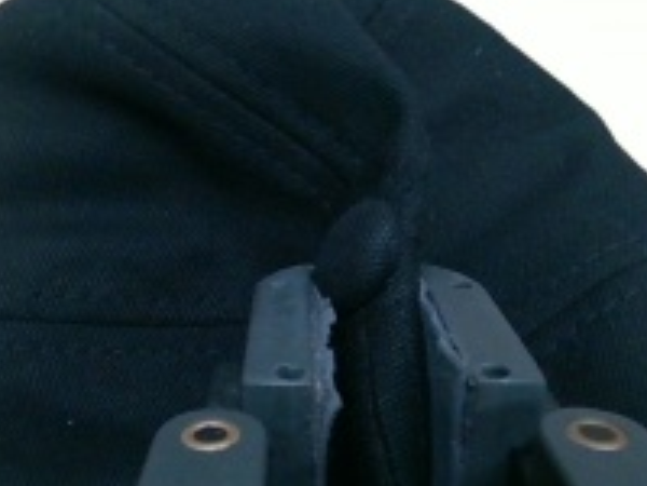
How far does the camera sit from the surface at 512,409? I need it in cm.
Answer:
7.7 cm
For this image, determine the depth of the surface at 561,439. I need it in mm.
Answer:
70 mm
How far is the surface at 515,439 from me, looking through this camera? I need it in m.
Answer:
0.078 m
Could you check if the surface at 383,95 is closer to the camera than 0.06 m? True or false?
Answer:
false
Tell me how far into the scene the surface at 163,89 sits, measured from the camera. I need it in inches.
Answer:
5.2 in
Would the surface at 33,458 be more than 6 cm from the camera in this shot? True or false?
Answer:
true
